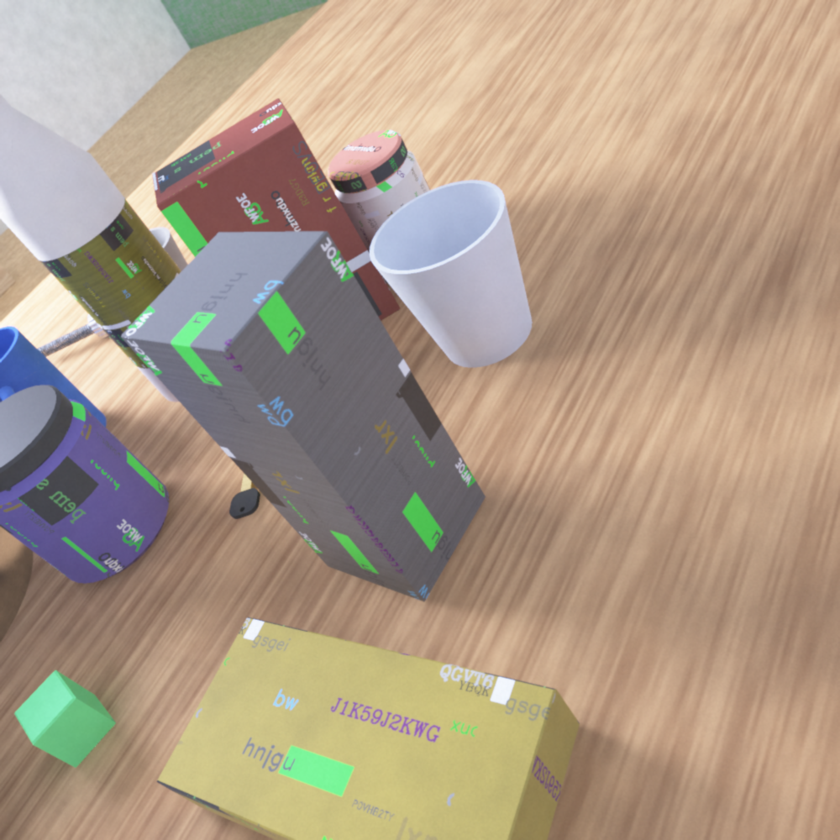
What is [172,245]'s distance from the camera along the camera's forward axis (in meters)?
0.69

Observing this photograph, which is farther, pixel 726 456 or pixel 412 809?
pixel 726 456

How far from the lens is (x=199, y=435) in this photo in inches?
23.95

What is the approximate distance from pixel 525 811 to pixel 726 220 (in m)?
0.39

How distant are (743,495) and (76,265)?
1.501ft

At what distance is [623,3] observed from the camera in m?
0.81

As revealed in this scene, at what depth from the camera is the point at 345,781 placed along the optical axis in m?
0.33

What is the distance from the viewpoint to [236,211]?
20.71 inches

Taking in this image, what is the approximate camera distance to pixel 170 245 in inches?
26.78

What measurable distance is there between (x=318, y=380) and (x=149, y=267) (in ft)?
1.02

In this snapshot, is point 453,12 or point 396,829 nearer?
point 396,829

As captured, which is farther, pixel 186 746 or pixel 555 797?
pixel 186 746

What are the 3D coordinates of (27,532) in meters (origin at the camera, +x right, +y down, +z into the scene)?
(-0.244, 0.070, 0.494)

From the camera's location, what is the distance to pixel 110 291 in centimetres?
57.5

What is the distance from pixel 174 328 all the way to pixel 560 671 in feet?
0.74

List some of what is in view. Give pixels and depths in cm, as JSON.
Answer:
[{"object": "cup", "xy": [462, 286], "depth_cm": 46.7}, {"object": "block", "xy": [64, 719], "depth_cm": 42.5}]

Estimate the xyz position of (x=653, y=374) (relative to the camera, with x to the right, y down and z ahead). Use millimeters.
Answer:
(134, -26, 457)

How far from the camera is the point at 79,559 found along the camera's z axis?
0.52 m
